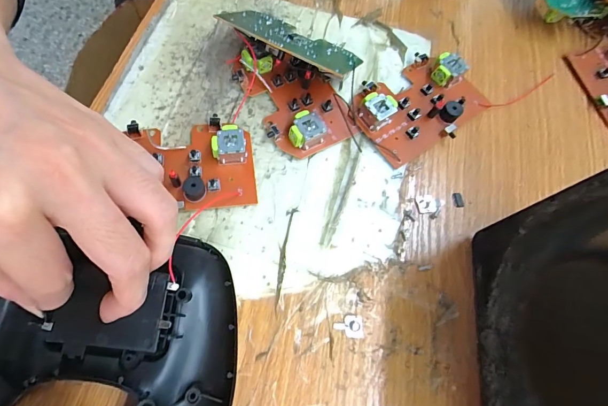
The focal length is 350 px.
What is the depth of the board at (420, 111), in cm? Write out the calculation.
Endpoints: (376, 147), (462, 75)
Real size ≈ 7.4 cm
Size in pixels = √((462 - 376)² + (147 - 75)²) = 112 px
Depth = focal length × real size / size in pixels = 350 × 7.4 / 112 = 23.1 cm
